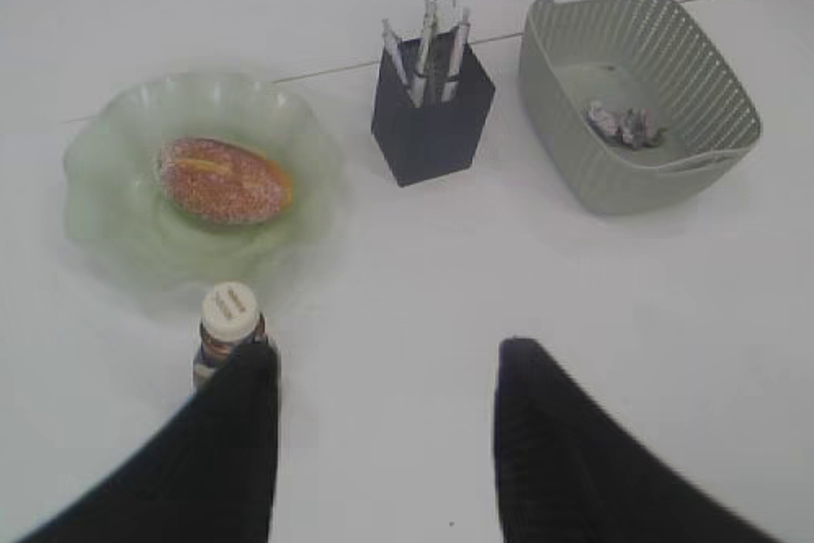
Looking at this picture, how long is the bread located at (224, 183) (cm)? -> My estimate is 11.0 cm.
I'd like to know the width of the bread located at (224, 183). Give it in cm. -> Something like 6.4 cm.
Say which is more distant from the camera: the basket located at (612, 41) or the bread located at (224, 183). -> the basket
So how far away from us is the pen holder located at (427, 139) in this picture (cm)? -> It's 66.7 cm away.
